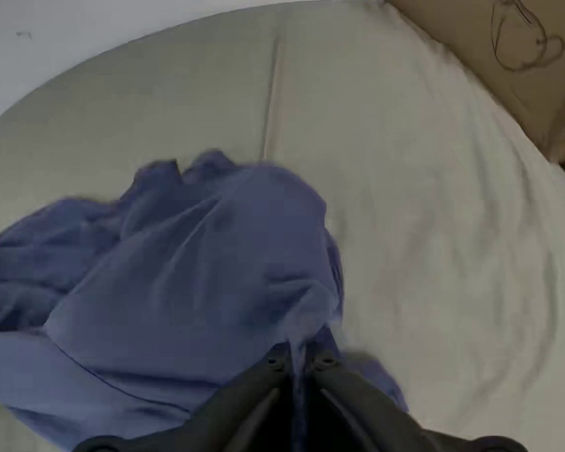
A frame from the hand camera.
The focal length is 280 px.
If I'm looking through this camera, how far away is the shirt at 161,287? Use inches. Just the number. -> 7.6
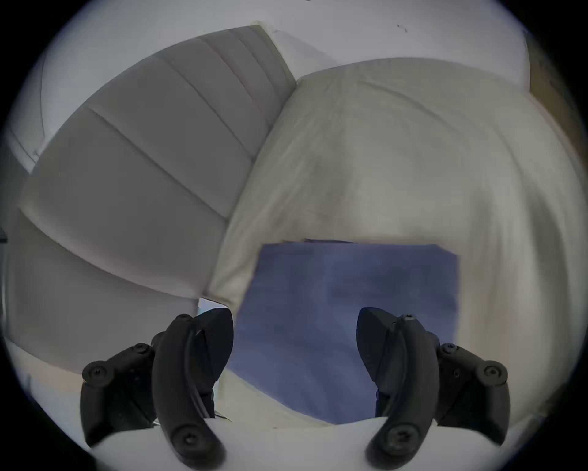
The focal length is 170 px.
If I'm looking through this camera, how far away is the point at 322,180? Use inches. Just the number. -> 10.8
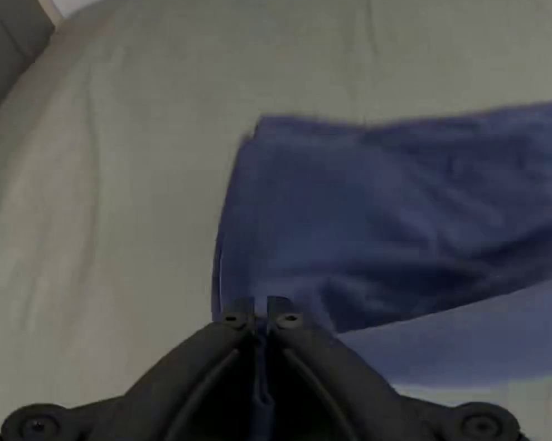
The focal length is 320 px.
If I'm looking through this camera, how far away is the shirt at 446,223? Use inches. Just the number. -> 7.3
